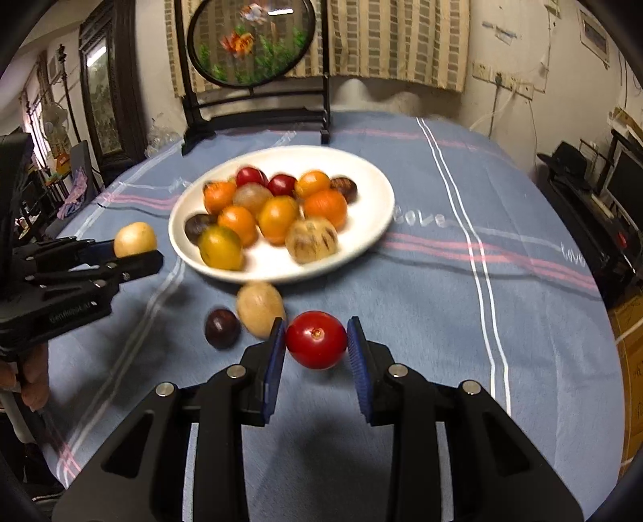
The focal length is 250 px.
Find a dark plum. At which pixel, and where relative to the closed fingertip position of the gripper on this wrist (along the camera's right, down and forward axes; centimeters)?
(222, 327), offset (-7.0, 1.1, 3.6)

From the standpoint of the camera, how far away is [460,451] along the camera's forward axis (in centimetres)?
4.5

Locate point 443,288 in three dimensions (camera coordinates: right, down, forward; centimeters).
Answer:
(11.1, 2.3, 20.0)

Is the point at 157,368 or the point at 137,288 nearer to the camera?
the point at 157,368

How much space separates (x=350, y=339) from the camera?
0.357 feet

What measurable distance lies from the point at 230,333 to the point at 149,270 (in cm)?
7.6

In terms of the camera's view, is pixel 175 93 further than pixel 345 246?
Yes

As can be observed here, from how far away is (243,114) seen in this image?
1.609 feet

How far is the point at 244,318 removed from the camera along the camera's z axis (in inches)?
6.59

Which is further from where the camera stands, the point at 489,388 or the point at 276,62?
the point at 276,62

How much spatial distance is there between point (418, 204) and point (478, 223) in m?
0.081

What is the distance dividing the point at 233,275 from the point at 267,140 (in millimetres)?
405

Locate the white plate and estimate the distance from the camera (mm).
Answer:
(374, 209), 262 mm

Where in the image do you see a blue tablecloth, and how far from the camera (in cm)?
(442,321), 17.9 cm

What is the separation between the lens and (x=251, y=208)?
0.239 m

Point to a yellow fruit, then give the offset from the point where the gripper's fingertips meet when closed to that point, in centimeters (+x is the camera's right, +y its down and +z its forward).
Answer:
(135, 239), offset (-13.6, -5.3, 1.6)

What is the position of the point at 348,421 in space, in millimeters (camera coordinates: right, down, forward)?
(19, 102, 134)

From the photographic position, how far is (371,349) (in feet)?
0.302

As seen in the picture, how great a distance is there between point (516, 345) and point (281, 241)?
23.8 centimetres

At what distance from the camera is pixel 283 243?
24.5 centimetres

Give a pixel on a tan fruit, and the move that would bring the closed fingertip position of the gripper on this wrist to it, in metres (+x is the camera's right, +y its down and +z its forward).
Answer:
(260, 308), offset (-0.041, -0.005, 0.036)

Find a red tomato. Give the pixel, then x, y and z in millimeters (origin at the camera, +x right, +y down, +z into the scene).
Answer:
(316, 339), at (-1, 36, 110)

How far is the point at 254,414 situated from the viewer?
0.206 feet
